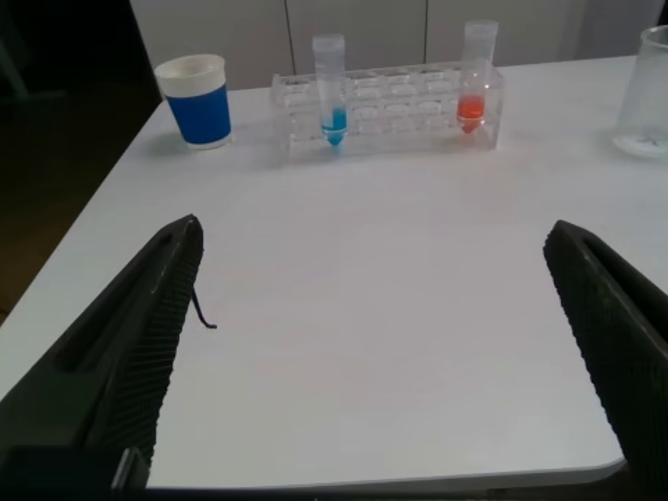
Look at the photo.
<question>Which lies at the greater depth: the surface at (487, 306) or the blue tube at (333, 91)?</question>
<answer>The blue tube at (333, 91).</answer>
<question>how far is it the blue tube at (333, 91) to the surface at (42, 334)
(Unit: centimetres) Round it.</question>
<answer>34 centimeters.</answer>
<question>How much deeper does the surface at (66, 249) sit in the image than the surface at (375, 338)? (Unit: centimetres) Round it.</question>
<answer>10 centimeters.</answer>
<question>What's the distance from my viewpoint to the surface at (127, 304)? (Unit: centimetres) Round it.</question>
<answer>8 centimeters.</answer>
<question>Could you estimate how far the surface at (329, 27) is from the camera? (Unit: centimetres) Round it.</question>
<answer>129 centimeters.</answer>
